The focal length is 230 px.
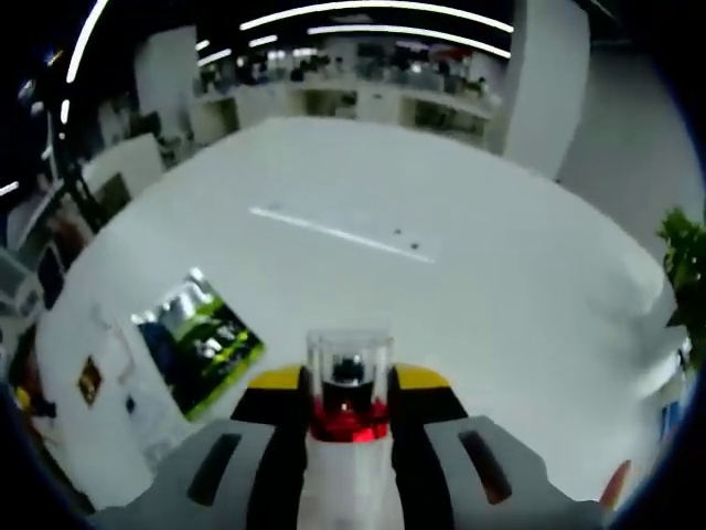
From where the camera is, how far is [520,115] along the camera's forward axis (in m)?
1.455

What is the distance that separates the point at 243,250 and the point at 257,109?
2.775 m

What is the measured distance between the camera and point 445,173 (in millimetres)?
466

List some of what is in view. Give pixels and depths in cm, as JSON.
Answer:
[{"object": "green packet", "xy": [199, 337], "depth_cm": 20.4}]

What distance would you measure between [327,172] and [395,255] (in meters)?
0.249

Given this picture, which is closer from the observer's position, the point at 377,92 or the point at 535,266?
the point at 535,266

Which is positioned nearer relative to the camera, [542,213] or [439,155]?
[542,213]

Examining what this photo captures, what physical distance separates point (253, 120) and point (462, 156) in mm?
2713

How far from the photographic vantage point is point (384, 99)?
1.729 metres

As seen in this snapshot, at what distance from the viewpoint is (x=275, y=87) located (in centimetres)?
194.2

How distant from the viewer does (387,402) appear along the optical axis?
0.089m

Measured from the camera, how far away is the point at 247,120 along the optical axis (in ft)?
7.608

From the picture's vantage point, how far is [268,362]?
19.6cm

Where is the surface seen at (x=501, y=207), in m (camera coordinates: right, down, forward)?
(0.303, -0.116, 0.390)

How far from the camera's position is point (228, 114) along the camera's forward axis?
2469 mm

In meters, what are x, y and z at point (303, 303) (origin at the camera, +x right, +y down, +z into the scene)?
(-0.049, 0.040, 0.242)

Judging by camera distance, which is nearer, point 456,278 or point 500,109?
point 456,278

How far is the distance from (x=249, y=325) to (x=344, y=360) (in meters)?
0.167
